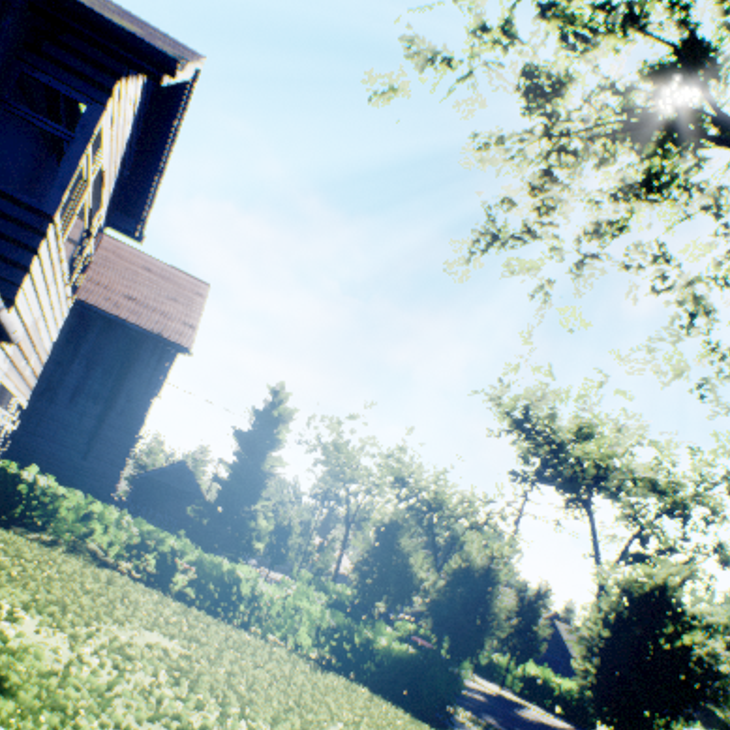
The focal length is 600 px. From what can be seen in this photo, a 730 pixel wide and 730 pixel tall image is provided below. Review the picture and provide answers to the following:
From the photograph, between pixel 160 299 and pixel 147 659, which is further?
pixel 160 299

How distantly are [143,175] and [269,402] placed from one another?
3345 cm

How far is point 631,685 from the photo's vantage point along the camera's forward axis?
14837 mm

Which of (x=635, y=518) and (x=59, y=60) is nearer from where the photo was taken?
(x=59, y=60)

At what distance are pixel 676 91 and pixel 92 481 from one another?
693 inches

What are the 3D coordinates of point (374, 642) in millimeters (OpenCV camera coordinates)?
(265, 8498, 17359)

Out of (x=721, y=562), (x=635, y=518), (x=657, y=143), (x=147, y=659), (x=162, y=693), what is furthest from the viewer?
(x=721, y=562)

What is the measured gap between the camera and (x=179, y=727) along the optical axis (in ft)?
16.8

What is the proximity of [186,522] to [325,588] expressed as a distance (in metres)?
24.3

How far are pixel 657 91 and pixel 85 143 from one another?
32.8 feet

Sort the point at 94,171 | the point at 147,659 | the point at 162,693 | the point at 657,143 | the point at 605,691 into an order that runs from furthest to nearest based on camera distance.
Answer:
the point at 605,691 > the point at 657,143 > the point at 94,171 > the point at 147,659 > the point at 162,693

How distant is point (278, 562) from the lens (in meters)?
44.2

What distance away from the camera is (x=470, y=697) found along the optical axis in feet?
85.7

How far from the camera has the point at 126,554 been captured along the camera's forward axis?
16.4 meters

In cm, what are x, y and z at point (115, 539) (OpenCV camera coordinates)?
(-700, 491, 1555)

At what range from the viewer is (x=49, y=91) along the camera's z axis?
29.7 ft

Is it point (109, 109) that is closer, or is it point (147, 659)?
point (147, 659)

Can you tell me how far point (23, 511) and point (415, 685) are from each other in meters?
12.4

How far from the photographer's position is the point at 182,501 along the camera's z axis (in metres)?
45.6

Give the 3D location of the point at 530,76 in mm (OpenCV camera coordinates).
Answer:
(2730, -4837, 11718)

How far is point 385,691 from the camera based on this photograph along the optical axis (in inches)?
668

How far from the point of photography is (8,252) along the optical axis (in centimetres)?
698

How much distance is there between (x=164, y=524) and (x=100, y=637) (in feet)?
131
